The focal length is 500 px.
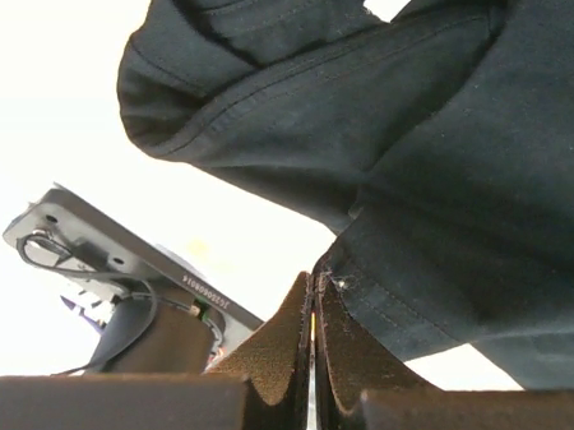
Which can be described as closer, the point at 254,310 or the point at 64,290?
the point at 254,310

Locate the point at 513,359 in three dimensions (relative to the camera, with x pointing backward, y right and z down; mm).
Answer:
(-280, 132, 84)

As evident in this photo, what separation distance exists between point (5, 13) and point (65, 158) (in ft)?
0.237

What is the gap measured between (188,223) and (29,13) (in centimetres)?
11.5

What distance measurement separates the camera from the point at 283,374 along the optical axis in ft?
0.259

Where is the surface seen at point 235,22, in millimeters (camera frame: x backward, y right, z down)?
(-154, -16, -59)

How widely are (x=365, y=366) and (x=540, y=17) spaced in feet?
0.345

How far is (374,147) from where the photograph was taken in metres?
0.177

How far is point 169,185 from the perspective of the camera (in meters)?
0.237

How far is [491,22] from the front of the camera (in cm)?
13.5

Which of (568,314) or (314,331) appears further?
(568,314)

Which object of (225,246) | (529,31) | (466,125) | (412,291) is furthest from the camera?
(225,246)

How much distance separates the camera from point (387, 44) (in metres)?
0.145

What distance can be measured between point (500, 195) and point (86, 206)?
0.659 ft

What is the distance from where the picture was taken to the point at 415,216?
19.0 cm

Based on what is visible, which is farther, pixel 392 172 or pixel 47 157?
pixel 47 157

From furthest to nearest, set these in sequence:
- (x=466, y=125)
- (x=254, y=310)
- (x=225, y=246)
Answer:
(x=254, y=310) → (x=225, y=246) → (x=466, y=125)

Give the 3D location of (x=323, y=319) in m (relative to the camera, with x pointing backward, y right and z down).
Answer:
(-0.108, 0.008, 0.023)

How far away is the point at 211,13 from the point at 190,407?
14.4 centimetres

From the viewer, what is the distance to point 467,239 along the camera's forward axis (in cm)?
18.9

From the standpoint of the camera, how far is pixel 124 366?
260 millimetres

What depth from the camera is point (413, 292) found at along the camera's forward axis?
17.8 centimetres

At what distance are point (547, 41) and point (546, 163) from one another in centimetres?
4.3
